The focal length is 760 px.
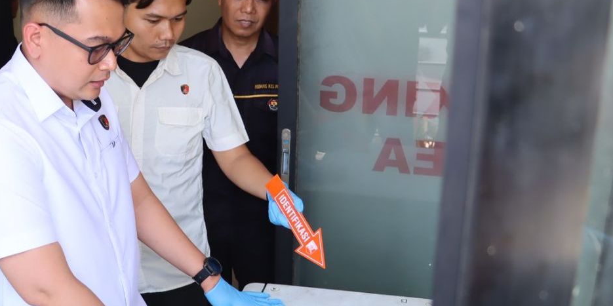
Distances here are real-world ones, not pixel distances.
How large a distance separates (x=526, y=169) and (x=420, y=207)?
183cm

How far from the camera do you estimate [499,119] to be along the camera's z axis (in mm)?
439

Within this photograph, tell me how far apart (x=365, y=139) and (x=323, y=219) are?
29 centimetres

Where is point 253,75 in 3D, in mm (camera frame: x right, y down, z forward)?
(-169, -246, 2396)

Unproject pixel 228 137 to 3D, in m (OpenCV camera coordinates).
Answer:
(-0.21, -0.04, 2.04)

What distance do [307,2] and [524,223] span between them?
176 cm

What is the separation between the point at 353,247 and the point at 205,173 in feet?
1.66

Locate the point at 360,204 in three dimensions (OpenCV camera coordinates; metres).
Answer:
(0.16, 0.16, 2.30)

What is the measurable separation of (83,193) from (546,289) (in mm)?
997

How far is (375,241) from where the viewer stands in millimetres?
2320

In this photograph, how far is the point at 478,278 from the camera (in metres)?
0.46

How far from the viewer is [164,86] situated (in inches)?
79.3

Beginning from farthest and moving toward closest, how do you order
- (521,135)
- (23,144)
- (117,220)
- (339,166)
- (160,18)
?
(339,166) → (160,18) → (117,220) → (23,144) → (521,135)

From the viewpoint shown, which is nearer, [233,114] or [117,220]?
[117,220]

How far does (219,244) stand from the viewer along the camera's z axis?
232cm

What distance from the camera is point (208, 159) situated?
7.60ft

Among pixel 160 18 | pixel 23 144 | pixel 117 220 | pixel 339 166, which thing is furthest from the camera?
pixel 339 166

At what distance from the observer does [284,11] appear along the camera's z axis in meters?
2.10

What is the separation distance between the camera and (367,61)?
2164mm

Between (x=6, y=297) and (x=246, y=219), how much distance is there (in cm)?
111

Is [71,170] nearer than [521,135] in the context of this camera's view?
No

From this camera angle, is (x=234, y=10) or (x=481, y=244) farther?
(x=234, y=10)

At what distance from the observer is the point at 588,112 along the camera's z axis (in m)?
0.44
